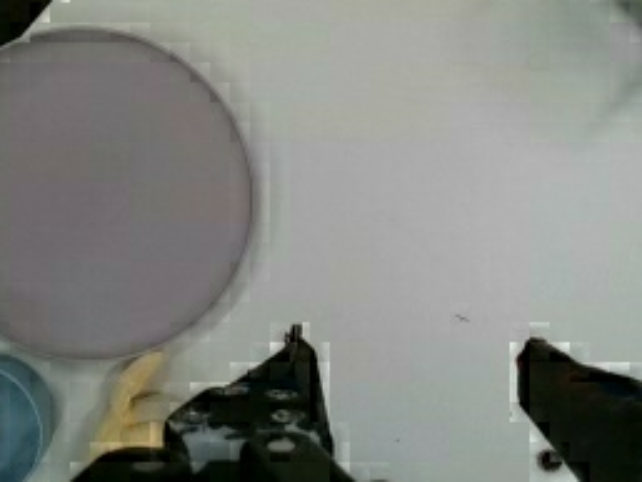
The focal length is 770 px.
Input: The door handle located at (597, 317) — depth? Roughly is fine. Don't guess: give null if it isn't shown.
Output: null
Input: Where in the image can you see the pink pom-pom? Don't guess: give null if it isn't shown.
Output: null
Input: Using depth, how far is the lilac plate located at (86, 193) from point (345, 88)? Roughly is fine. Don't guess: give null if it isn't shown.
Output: around 20 centimeters
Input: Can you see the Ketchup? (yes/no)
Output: no
